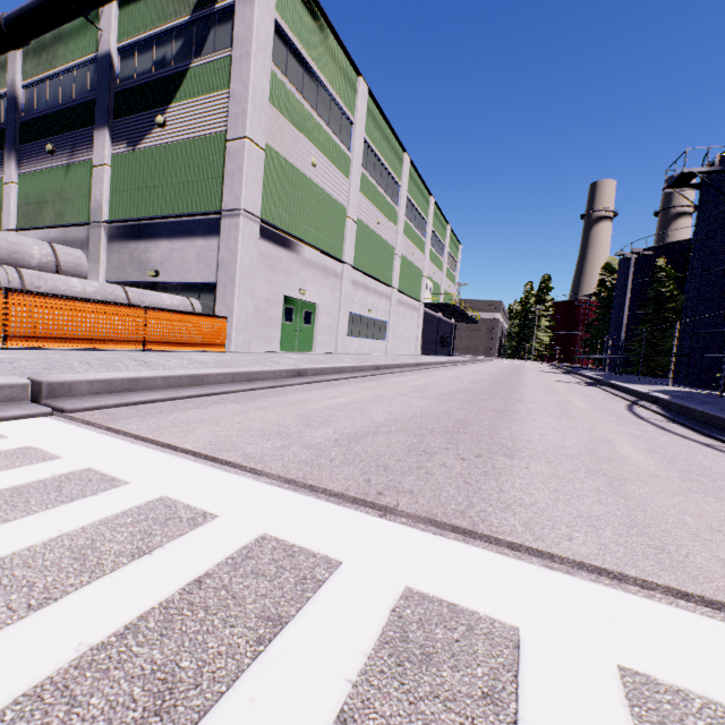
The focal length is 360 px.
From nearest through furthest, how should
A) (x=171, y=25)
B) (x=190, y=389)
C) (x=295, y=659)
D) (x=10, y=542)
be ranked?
(x=295, y=659) < (x=10, y=542) < (x=190, y=389) < (x=171, y=25)

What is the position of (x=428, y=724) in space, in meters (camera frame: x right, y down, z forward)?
(0.17, 0.91, 0.92)

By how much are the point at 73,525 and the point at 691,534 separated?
329 centimetres

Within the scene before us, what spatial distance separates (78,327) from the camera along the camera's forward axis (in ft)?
28.5

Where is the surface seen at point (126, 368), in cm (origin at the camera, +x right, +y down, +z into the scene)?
(-494, 13, 758)

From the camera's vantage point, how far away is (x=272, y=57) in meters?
13.9

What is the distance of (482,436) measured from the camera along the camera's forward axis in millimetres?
4102

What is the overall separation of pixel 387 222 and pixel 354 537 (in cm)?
2619

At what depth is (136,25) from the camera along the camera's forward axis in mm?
15305

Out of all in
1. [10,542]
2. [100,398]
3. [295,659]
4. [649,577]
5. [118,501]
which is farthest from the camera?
[100,398]

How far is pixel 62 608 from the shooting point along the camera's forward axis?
1174 mm

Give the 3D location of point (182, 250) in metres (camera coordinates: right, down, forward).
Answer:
(-7.11, -4.42, 14.36)

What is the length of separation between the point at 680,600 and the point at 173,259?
16624 millimetres

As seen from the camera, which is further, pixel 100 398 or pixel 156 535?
pixel 100 398

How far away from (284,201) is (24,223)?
15.2 meters

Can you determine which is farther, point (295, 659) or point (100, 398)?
point (100, 398)

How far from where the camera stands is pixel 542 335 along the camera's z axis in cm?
6956

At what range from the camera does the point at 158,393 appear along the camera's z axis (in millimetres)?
4551

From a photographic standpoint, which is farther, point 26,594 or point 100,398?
point 100,398

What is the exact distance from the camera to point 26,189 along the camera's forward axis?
19.1 m

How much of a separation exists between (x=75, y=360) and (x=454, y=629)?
8.43 meters

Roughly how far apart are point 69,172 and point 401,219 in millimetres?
19789

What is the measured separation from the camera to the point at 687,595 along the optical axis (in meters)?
1.57
